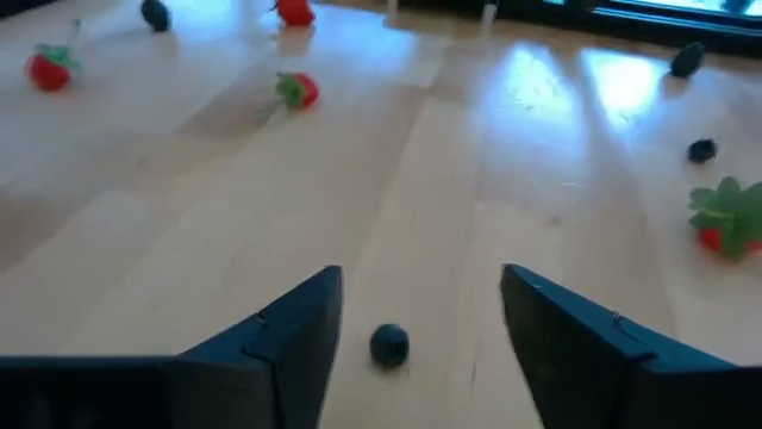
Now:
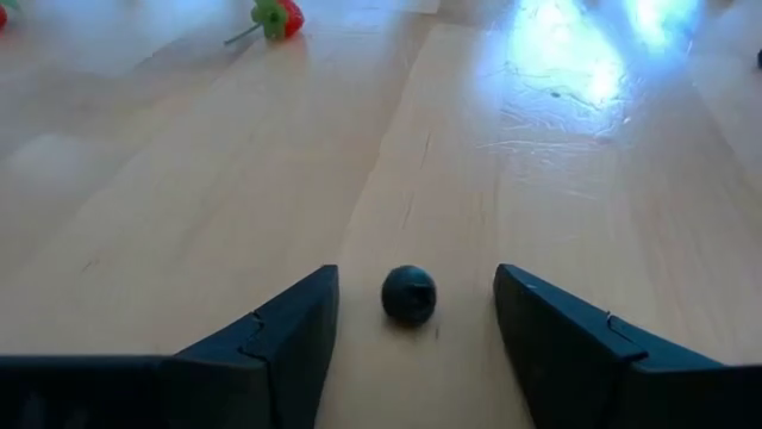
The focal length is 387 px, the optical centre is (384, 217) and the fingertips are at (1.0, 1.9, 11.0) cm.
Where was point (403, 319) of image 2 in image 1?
[386, 363]
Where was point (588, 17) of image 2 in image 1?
[561, 102]
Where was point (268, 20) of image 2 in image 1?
[290, 94]
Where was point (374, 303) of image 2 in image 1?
[364, 348]
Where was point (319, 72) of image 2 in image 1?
[331, 140]
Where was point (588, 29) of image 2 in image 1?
[559, 114]
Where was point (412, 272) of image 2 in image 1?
[393, 330]
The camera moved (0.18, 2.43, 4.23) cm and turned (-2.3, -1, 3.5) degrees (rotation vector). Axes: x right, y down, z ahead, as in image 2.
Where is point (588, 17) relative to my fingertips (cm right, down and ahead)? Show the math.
Match in image 1: (561, 102)
Lens distortion: small
With the camera's turn undone = (561, 102) rotated by (2.3, 1, -3.5) degrees = (564, 73)
Shift in y = 73 - 17 = 56 px
Pixels from centre = 73 - 217 = -144 px
Depth = (focal length * move down - pixels from centre * move ahead) / shift = (387 * 2.43 - (-144) * 4.23) / 56 = (940.41 - (-609.12)) / 56 = 1549.53 / 56 = 27.7 cm
Right of the camera ≈ 14.8 cm
Down from the camera ≈ -14.6 cm
From the fingertips = (right, down, depth) - fingertips = (14.8, -14.6, 27.7) - (1.0, 1.9, 11.0) = (13.8, -16.5, 16.7) cm
Between the fingers? no
